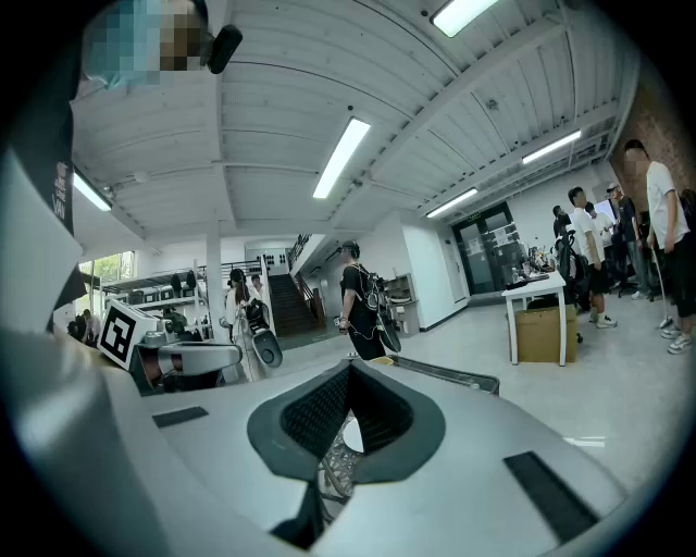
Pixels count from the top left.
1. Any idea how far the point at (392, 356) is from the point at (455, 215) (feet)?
approx. 16.7 feet
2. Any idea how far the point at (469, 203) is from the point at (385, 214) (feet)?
approx. 7.9 feet
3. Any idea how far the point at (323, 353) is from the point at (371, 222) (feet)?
approx. 11.0 feet
